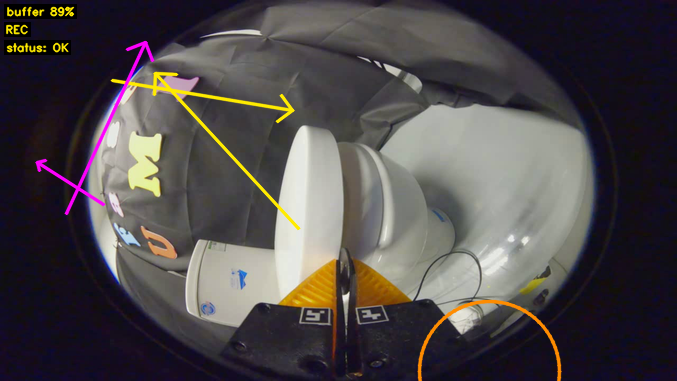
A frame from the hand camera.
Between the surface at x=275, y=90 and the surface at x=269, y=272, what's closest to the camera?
the surface at x=269, y=272
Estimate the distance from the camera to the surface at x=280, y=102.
roughly 69.3 centimeters
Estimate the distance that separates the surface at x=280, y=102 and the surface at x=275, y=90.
roughly 8.5 centimeters
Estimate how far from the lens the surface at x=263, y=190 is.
roughly 91.0 centimeters
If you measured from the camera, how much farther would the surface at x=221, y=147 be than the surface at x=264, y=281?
roughly 26.7 centimeters
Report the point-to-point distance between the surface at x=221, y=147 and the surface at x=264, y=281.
roughly 74.7 centimeters
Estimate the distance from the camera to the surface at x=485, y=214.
roughly 34.9 centimeters
